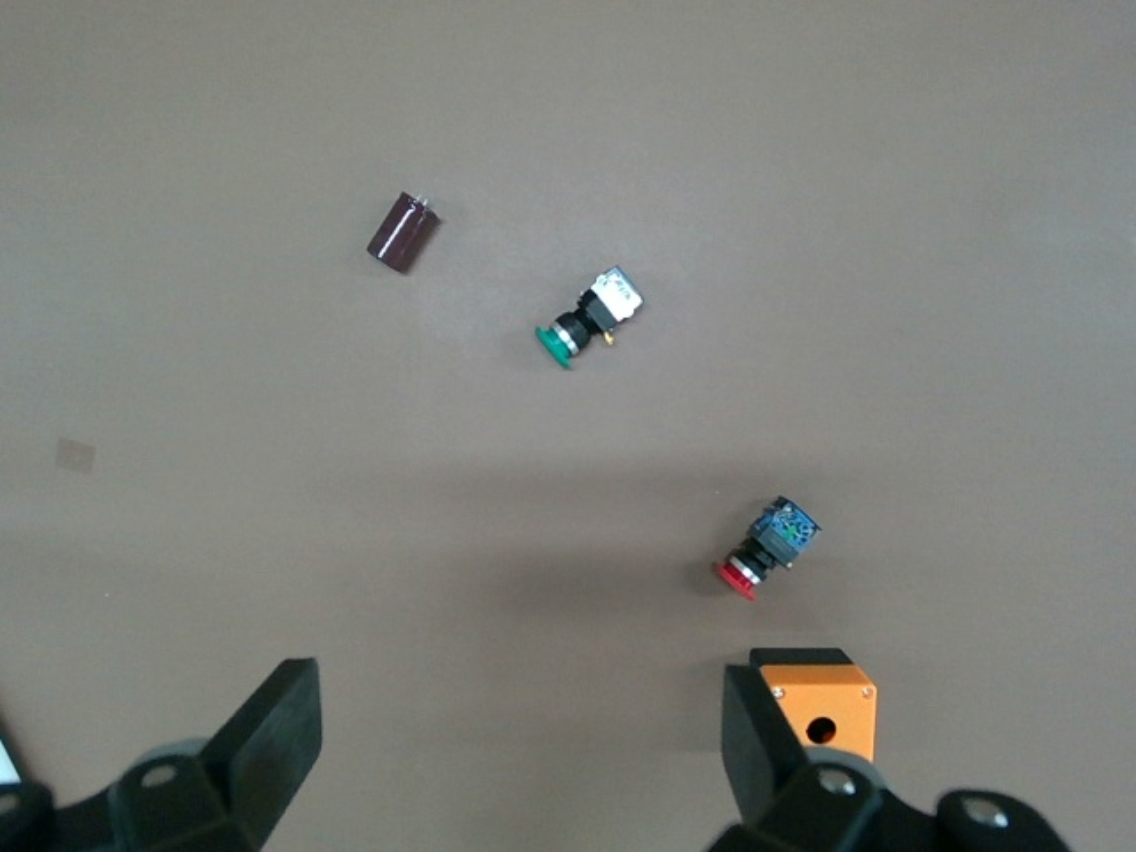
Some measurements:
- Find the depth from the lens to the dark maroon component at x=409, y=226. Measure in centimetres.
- 50 centimetres
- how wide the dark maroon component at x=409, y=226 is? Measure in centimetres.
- 3 centimetres
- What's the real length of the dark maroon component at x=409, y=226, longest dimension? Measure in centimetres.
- 5 centimetres
